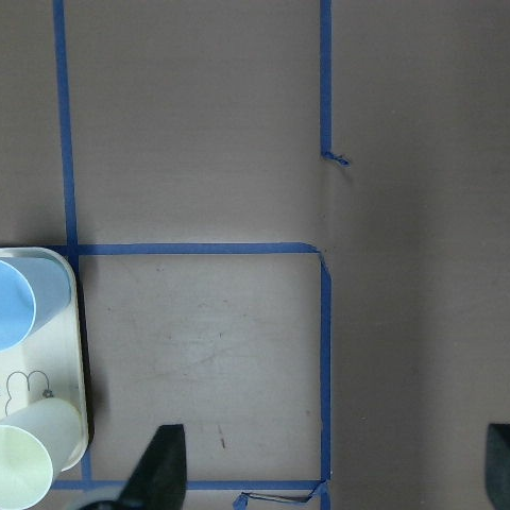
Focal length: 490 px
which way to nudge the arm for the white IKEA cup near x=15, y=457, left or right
Left
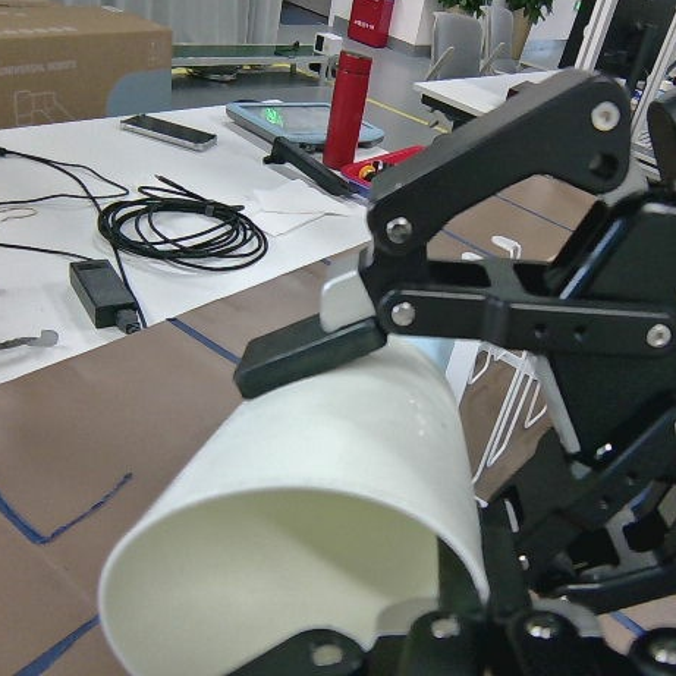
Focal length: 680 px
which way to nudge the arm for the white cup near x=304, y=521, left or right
Left
